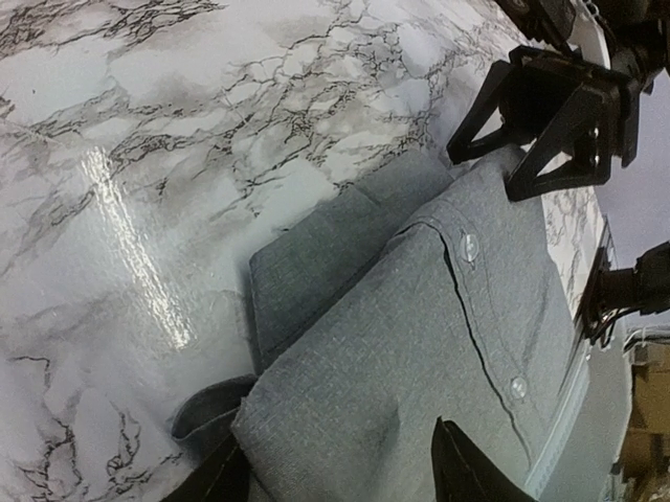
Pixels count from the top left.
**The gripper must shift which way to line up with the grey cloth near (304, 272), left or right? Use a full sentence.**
To reach the grey cloth near (304, 272), the hand has to go left.

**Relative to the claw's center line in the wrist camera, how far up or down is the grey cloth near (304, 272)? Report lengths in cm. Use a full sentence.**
According to the wrist camera, the grey cloth near (304, 272) sits relative to the claw's center line at 1.8 centimeters up.

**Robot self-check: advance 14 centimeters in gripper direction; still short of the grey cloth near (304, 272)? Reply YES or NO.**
NO

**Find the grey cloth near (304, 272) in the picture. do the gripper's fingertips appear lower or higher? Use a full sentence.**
In the picture, the gripper's fingertips appear lower than the grey cloth near (304, 272).

